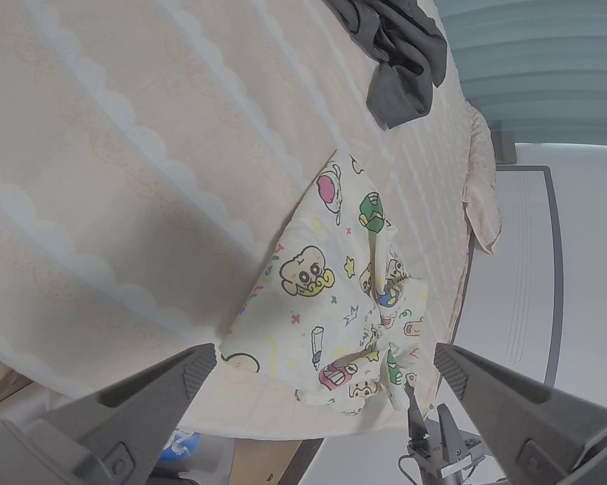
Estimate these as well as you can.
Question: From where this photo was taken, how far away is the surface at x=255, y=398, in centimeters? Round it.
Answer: 19 centimeters

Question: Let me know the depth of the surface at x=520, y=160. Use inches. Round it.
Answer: 41 inches

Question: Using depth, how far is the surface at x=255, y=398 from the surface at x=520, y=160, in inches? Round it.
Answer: 69 inches

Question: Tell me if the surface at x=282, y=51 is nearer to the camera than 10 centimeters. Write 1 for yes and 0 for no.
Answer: 0

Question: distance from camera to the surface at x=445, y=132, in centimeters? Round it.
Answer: 56 centimeters

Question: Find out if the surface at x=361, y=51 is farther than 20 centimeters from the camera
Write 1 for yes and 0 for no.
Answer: 1

